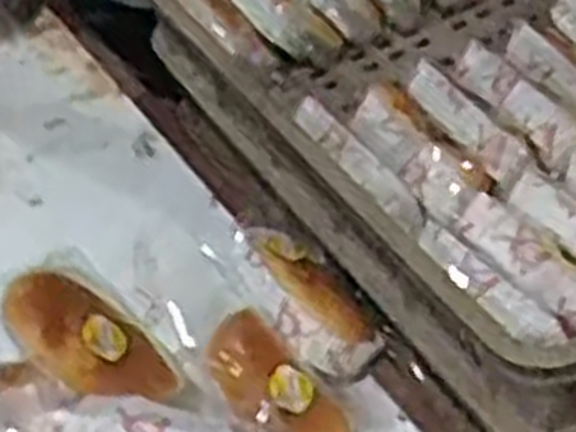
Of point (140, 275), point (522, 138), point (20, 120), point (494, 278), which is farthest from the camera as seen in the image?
point (20, 120)

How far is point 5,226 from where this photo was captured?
1049 mm

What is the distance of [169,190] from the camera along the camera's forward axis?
103.5 centimetres

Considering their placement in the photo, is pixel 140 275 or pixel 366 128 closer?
pixel 366 128

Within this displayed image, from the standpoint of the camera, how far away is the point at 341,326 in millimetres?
775

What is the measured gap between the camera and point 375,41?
99.1cm

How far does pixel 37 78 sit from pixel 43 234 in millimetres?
237

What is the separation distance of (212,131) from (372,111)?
0.759 feet

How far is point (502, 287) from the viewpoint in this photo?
2.136 feet

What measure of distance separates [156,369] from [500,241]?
0.838 feet

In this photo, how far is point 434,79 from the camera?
2.717 feet

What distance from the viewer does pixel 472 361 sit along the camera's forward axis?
67.4 cm

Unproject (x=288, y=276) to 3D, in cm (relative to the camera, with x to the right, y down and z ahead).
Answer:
(0.2, 4.3, 80.3)

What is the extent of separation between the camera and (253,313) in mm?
817

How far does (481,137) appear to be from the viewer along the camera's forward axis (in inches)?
30.25

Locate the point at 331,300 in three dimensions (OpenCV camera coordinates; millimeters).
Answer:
(31, 60, 796)

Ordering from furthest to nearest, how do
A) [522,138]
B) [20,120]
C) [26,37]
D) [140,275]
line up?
[26,37]
[20,120]
[140,275]
[522,138]

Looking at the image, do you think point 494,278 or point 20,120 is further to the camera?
point 20,120

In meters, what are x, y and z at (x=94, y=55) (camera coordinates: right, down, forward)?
(-0.197, -0.169, 1.238)

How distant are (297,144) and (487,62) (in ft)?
0.59

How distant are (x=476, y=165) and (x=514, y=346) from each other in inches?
7.42

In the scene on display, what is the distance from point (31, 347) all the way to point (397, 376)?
0.808 ft

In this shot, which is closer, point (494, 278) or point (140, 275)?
point (494, 278)
